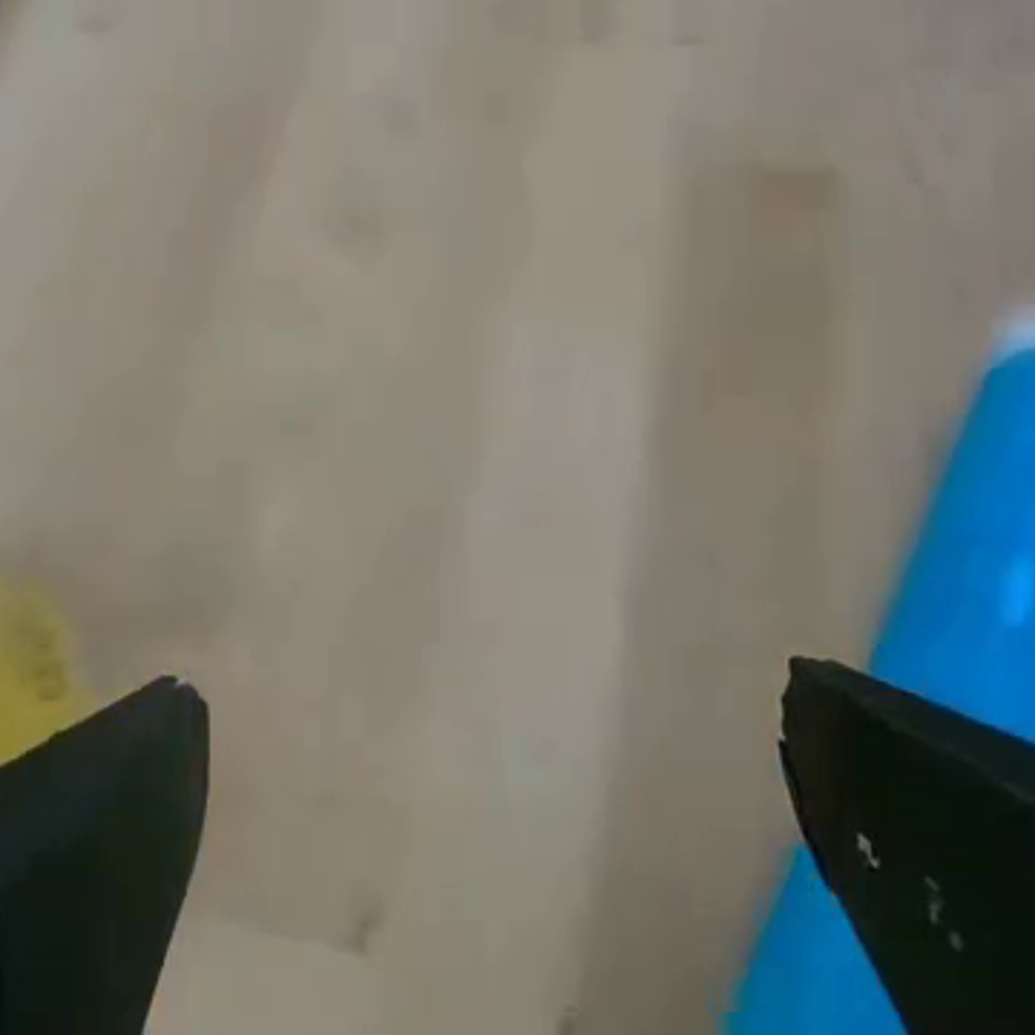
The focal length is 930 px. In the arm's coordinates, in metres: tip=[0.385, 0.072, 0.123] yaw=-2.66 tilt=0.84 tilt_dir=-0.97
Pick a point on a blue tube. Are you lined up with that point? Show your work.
Blue tube: pixel (1016, 576)
Where the gripper would land if lowered straight down: (520, 852)
Offset right in the picture ≈ 0.102 m
Offset up in the picture ≈ 0.042 m
Picture right, in the arm's axes = (cos(yaw), sin(yaw)) = (cos(-2.66), sin(-2.66)) = (-0.886, -0.463)
Picture up, in the arm's axes = (-sin(yaw), cos(yaw)) = (0.463, -0.886)
Move = offset right × picture right + offset up × picture up = 0.102 × (-0.886, -0.463) + 0.042 × (0.463, -0.886) = (-0.071, -0.084) m
Goal = tip + move = (0.385, 0.072) + (-0.071, -0.084) = (0.314, -0.012) m
Length of the move = √((-0.071)² + (-0.084)²) = 0.110 m
Lined up (within 0.02 m)? 0.110 ≥ 0.02, so no
